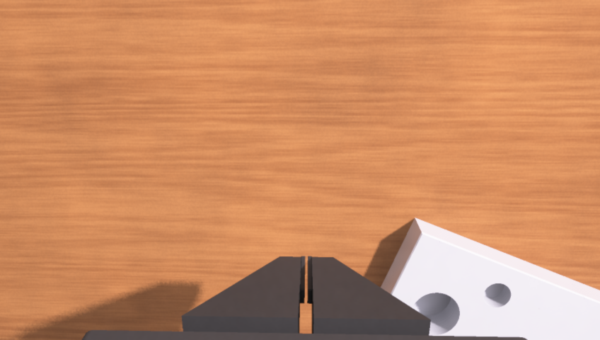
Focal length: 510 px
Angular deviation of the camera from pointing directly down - 16°
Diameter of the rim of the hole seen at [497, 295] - 1.1 cm
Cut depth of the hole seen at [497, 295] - 0.9 cm
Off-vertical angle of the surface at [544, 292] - 90°
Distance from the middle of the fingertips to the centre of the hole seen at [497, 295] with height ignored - 8.7 cm
